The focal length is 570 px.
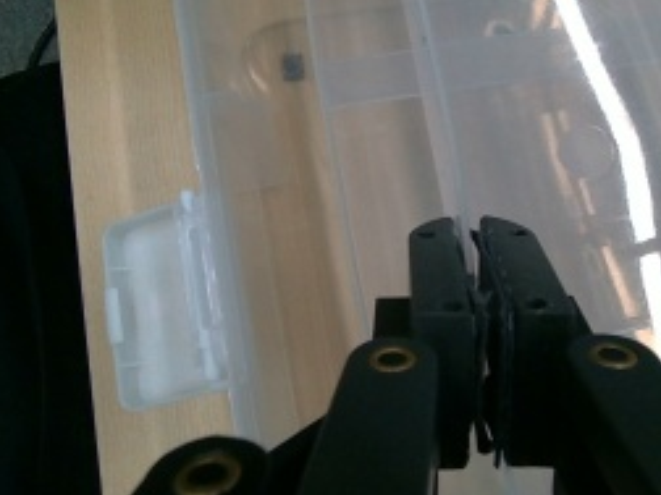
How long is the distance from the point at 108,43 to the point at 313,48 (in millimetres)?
106

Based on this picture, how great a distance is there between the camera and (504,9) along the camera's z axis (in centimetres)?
21.4

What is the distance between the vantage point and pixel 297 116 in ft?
0.995

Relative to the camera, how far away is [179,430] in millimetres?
274

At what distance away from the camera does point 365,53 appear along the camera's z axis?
305 millimetres

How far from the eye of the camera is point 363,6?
1.018 feet

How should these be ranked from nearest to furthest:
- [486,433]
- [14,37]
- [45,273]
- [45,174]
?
[486,433]
[45,273]
[45,174]
[14,37]

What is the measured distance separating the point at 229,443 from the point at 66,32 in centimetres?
31.5

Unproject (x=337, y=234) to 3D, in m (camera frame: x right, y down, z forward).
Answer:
(0.005, -0.007, 0.290)

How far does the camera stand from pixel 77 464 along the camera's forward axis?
0.946 feet

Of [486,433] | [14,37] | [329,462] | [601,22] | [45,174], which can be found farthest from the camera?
[14,37]

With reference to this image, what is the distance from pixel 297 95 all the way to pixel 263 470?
0.882 feet

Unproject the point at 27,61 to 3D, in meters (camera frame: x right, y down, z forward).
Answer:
(-0.502, -0.316, 1.033)

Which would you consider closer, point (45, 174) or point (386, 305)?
point (386, 305)

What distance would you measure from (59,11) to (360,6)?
159mm

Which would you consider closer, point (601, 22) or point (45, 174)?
point (601, 22)

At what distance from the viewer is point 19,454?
11.04 inches

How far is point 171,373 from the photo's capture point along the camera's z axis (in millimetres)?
208

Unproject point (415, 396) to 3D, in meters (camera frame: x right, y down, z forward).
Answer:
(0.010, 0.016, 0.063)

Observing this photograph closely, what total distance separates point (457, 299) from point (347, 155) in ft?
0.731

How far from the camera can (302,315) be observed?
28.2 cm

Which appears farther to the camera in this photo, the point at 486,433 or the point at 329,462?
the point at 486,433

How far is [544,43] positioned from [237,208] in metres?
0.165
